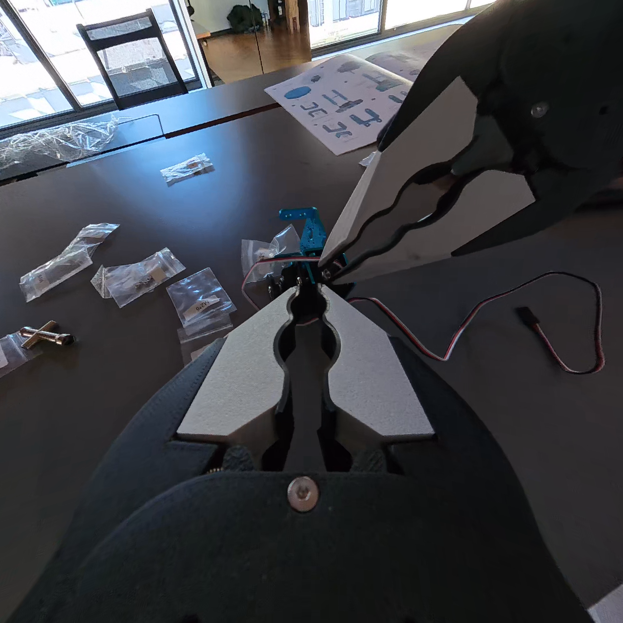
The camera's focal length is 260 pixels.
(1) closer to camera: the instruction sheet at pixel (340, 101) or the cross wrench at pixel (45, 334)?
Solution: Going with the cross wrench.
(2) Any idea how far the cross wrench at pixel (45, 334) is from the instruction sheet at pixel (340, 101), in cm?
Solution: They're about 47.1 centimeters apart.
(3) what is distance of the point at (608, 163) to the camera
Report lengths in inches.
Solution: The depth is 4.3 inches.
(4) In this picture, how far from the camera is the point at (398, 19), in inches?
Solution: It's 119.5 inches away.
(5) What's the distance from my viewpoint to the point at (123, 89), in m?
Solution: Depth: 1.725 meters.
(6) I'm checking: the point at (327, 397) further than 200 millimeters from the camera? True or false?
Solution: false
